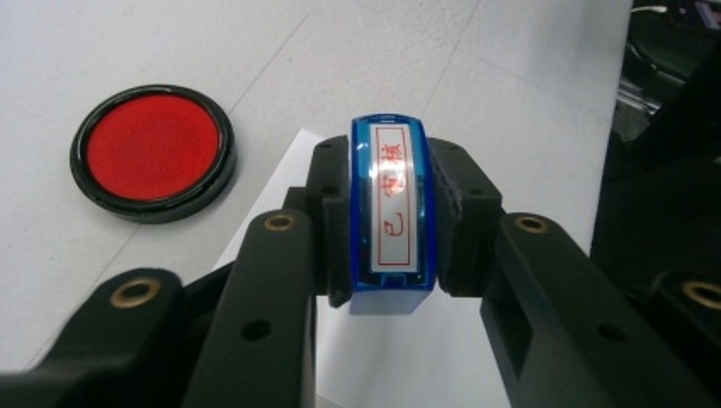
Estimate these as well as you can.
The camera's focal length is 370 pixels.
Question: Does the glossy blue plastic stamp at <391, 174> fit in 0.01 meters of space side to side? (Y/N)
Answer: N.

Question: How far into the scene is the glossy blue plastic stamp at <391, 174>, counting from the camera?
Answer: Approximately 0.085 meters.

